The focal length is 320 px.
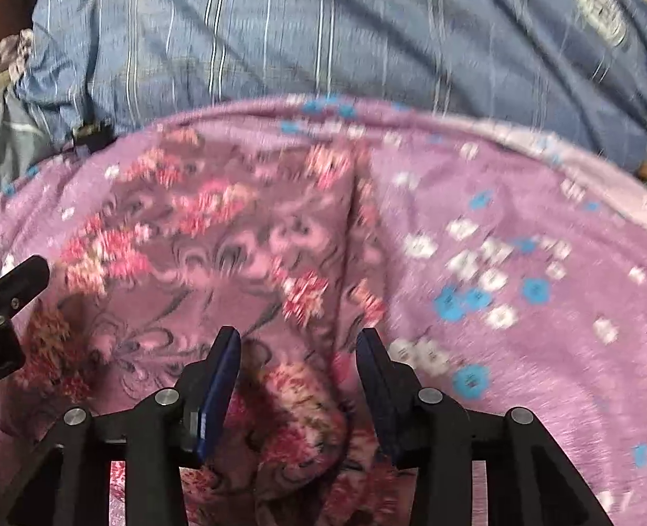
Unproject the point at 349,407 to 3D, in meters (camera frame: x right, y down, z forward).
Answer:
(0.012, 0.060, 0.125)

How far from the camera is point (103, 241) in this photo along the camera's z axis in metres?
0.173

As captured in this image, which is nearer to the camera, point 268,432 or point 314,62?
point 268,432

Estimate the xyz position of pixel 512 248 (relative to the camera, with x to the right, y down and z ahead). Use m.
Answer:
(0.155, -0.010, 0.231)

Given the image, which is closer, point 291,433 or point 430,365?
point 291,433

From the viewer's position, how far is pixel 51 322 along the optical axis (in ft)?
0.444

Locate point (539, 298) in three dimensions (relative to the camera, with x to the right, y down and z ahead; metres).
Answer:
(0.160, 0.027, 0.199)

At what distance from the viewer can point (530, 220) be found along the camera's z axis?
25.5cm

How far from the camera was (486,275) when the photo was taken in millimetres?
213

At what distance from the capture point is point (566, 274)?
214 mm

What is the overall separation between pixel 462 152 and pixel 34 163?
23.10 inches

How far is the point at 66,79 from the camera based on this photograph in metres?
0.338

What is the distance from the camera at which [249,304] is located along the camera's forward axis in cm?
14.4

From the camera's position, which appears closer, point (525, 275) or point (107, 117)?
point (525, 275)

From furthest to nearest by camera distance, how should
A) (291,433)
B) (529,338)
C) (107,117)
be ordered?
(107,117) > (529,338) > (291,433)

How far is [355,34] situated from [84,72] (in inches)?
16.56

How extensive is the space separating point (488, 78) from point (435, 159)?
15.8cm

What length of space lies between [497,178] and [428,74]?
0.165 metres

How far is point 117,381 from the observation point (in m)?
0.119

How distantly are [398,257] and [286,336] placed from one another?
117mm

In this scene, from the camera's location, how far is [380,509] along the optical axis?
0.315 ft

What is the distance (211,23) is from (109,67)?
181 mm

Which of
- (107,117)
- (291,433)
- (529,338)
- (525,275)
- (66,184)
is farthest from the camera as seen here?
(107,117)
